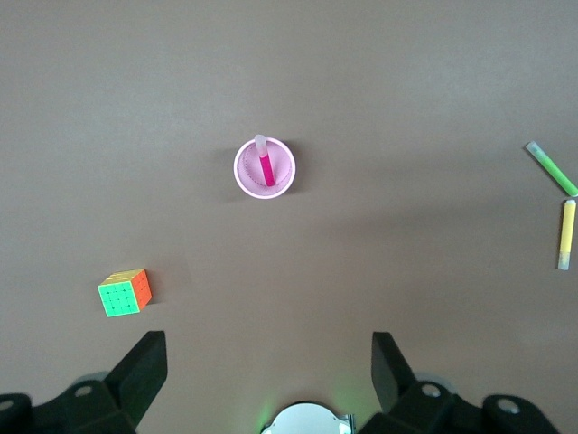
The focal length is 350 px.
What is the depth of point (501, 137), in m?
0.599
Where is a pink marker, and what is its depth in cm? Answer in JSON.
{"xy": [259, 139], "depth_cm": 49.0}
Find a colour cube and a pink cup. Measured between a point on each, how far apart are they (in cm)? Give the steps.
Colour cube: pixel (125, 293), depth ≈ 59.8 cm
Pink cup: pixel (249, 172), depth ≈ 59.8 cm
Gap across the image ≈ 29.8 cm
Depth gap = 59.8 − 59.8 = 0.0 cm
Straight-line distance = √(gap across the image² + depth gap²) = √(29.8² + 0.0²) = 29.8 cm
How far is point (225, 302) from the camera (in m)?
0.665
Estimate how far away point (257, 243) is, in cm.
63.8
